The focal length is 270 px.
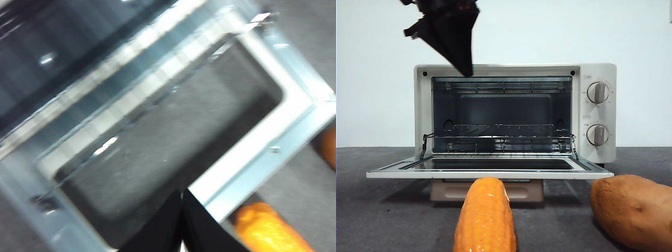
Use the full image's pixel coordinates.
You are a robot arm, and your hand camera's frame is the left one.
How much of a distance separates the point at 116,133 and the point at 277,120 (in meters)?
0.170

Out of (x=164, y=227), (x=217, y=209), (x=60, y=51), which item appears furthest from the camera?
(x=60, y=51)

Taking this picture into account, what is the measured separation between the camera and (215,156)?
0.297 meters

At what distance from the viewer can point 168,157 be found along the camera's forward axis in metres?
0.296

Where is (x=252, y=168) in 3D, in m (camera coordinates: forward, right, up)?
(0.273, 0.086, -0.043)

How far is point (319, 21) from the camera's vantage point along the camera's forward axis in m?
0.321

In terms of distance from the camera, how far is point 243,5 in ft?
1.031

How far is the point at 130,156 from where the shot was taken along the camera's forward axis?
29.4 centimetres

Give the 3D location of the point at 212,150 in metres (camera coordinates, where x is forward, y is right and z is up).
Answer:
(0.298, 0.048, -0.028)

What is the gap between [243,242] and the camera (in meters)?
0.269

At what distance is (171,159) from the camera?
0.969ft

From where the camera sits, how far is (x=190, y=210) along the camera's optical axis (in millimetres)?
97

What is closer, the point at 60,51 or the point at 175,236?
the point at 175,236

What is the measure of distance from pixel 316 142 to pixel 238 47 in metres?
0.141

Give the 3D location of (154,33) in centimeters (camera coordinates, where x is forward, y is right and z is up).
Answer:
(28.7, -1.4, 9.5)

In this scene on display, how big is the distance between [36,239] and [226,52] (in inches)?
11.03

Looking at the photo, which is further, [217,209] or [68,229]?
[217,209]

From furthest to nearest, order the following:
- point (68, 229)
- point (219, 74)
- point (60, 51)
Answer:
point (219, 74) → point (60, 51) → point (68, 229)

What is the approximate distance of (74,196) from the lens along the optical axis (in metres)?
0.287

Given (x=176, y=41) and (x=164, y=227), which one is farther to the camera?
(x=176, y=41)

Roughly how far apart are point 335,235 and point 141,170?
0.228 meters

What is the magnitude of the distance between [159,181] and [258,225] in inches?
4.26

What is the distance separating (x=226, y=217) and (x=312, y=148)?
0.419 ft
